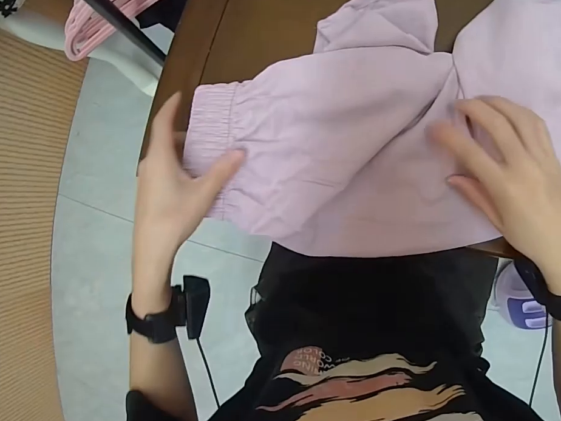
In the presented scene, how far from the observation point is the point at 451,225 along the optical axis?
13.92 inches

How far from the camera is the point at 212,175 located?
0.348 m

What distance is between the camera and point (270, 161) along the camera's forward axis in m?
0.373

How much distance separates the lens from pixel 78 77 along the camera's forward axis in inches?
49.77

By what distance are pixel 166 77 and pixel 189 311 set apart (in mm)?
271

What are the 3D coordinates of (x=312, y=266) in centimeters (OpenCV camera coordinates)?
(4.6, 8.2, 54.5)

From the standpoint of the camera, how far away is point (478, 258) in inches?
20.71

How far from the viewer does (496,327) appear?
100.1 cm

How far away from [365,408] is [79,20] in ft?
2.186

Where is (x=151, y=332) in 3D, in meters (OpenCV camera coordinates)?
(-0.132, 0.118, 0.340)

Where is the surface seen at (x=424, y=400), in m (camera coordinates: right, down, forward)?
(0.116, 0.171, 0.280)

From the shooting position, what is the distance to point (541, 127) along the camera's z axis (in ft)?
0.825

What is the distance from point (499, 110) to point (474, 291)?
363mm

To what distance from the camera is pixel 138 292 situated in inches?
13.00

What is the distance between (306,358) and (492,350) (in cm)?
95.4

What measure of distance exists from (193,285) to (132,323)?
77 mm

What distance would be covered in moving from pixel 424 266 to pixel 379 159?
226 mm

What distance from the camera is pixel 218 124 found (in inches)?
14.55
